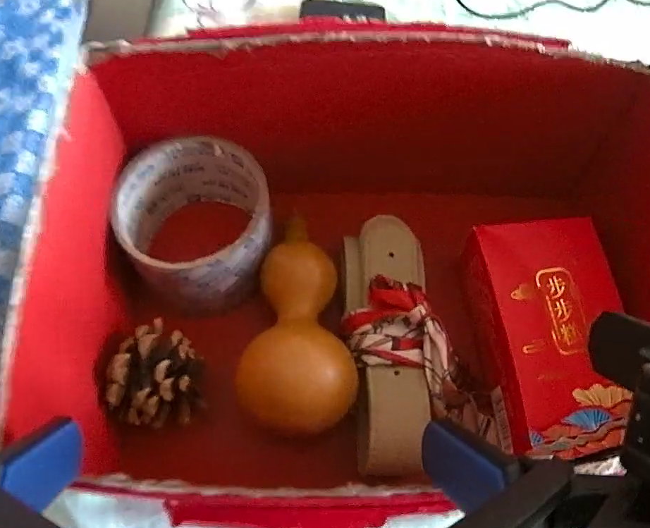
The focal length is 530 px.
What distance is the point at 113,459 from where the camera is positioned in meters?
0.238

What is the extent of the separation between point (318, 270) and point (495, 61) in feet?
0.461

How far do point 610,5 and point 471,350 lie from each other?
466 mm

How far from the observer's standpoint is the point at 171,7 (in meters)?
0.453

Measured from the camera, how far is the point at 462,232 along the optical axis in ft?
1.072

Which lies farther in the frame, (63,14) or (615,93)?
(63,14)

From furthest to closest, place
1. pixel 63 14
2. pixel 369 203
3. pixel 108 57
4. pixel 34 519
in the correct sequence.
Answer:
pixel 63 14 > pixel 369 203 > pixel 108 57 > pixel 34 519

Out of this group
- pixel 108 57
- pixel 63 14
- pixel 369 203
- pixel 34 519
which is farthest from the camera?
pixel 63 14

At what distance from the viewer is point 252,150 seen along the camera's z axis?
0.295 meters

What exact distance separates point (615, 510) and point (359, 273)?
21.6 centimetres

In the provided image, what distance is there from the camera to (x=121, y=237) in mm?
250

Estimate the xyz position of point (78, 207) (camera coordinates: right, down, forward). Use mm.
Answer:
(-110, -27, 216)

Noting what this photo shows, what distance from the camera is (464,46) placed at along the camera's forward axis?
0.231 meters

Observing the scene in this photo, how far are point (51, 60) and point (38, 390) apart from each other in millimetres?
392

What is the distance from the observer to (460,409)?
251 millimetres

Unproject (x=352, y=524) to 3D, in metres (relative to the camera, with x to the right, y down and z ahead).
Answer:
(0.010, 0.077, 0.142)

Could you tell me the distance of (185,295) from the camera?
0.266m

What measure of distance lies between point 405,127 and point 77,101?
170 millimetres

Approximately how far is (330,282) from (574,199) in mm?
185

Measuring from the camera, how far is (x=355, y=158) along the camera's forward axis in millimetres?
306

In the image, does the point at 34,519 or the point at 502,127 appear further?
the point at 502,127

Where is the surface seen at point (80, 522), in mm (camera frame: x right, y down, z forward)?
(-131, 143, 239)

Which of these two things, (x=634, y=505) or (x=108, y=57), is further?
(x=108, y=57)
